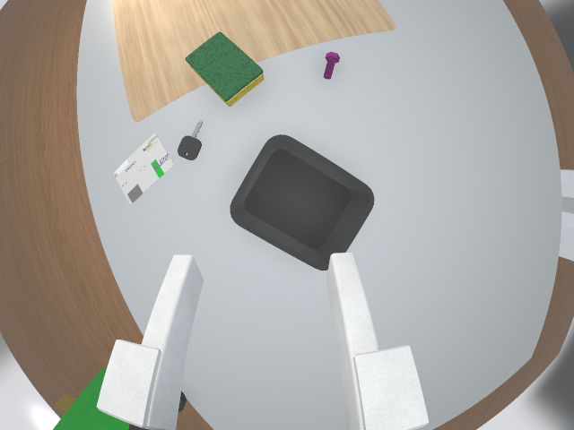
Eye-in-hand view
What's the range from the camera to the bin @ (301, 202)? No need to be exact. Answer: approximately 27 cm
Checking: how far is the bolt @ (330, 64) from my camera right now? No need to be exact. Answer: approximately 24 cm
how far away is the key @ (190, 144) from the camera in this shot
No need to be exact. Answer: approximately 26 cm
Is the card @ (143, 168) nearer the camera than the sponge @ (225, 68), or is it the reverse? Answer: the sponge
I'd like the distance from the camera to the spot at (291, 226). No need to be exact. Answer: approximately 27 cm
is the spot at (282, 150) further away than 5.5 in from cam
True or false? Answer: true
